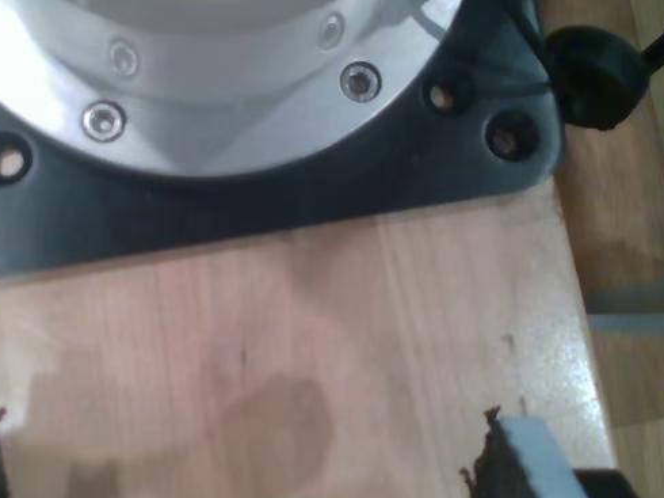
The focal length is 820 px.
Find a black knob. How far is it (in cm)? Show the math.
Location: (595, 79)
Edges: (592, 28), (612, 128)
Span in pixels = √((612 − 592)² + (128 − 28)²) = 102 px
Real span ≈ 2.4 cm
Depth = focal length × real span ÷ span in pixels = 820 × 2.4 ÷ 102 = 19.3 cm
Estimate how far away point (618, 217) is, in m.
1.01
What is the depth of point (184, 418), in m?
0.18
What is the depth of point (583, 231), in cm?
100.5
